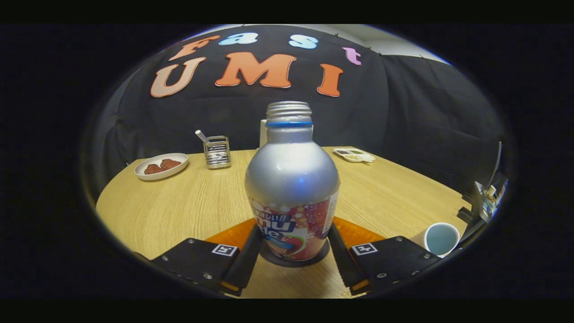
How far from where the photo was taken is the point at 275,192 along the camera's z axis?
0.081m

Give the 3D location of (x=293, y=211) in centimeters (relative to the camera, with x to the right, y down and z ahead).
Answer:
(0.2, 3.1, 8.5)

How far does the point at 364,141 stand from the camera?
2.656 feet

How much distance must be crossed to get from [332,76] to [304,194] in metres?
0.755

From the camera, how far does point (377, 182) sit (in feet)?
1.192

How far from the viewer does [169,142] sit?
48.4 centimetres

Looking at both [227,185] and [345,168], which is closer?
[227,185]

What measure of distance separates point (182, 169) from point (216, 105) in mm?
339

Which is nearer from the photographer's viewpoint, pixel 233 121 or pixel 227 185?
pixel 227 185

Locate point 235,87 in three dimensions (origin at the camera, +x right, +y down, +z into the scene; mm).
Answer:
(-227, -376, 491)

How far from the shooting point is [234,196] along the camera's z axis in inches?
10.12

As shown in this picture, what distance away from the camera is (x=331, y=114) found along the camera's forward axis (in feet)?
2.217

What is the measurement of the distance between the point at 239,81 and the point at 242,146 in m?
0.329

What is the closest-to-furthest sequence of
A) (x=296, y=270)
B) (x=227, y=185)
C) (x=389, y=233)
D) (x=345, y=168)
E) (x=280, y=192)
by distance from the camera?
(x=280, y=192) < (x=296, y=270) < (x=389, y=233) < (x=227, y=185) < (x=345, y=168)

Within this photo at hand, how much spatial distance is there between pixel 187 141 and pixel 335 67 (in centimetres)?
81.8

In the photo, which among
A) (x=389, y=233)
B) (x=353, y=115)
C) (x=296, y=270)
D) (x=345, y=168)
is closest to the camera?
(x=296, y=270)

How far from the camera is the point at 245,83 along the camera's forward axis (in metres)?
0.498

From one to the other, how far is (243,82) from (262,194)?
0.615 m

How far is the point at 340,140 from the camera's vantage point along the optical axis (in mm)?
758

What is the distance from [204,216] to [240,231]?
124 millimetres

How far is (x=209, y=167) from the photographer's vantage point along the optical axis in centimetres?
36.0

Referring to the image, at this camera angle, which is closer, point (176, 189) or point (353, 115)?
point (176, 189)

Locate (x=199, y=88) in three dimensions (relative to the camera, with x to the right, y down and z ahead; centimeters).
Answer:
(-37.5, -37.5, 43.8)
